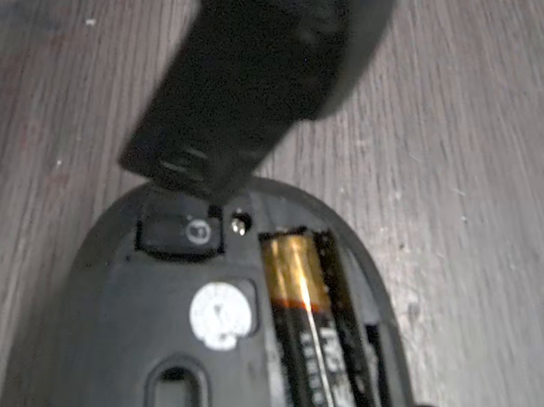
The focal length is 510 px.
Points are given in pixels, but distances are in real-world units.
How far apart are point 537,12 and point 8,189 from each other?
0.170m

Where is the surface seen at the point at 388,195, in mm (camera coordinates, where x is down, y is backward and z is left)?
(-2, -135, -30)

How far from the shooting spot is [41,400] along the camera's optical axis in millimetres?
101

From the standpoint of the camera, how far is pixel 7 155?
118 mm

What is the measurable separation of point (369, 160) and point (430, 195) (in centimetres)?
1.7

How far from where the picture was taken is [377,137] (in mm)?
141

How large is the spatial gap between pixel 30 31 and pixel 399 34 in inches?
4.29

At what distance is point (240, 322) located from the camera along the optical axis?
0.270 ft

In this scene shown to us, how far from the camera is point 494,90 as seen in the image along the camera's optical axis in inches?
6.11

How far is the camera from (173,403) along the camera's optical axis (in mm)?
75

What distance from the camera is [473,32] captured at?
16.3cm

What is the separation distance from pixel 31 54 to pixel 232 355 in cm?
9.7

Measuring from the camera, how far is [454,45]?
0.523ft

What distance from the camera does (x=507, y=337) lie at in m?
0.127

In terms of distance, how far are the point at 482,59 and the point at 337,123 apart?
0.055 meters

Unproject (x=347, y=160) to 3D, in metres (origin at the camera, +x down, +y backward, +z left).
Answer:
(-0.011, -0.136, -0.020)

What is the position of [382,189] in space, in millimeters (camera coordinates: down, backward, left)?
(-4, -135, -28)

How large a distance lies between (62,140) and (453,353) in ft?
0.340
